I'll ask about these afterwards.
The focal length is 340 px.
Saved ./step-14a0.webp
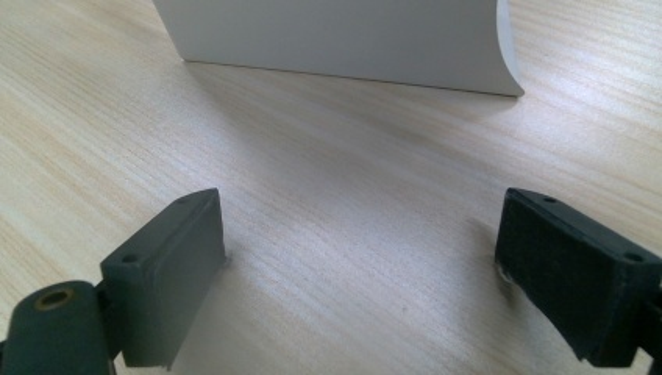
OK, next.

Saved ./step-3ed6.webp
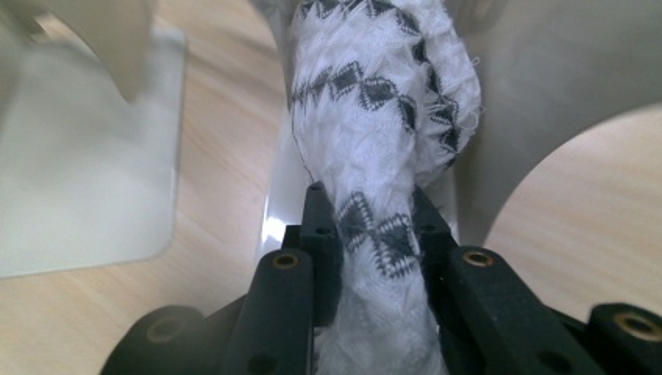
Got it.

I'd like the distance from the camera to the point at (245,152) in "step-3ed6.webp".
It's about 6 inches away.

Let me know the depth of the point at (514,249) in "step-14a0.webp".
It's 3 inches away.

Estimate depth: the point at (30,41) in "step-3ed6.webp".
7 inches or so.

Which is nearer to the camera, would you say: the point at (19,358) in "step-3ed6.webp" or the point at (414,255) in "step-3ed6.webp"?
It's the point at (414,255) in "step-3ed6.webp".

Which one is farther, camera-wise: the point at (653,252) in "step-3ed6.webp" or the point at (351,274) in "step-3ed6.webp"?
I think the point at (653,252) in "step-3ed6.webp".

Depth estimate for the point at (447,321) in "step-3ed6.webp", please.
3 inches from the camera.

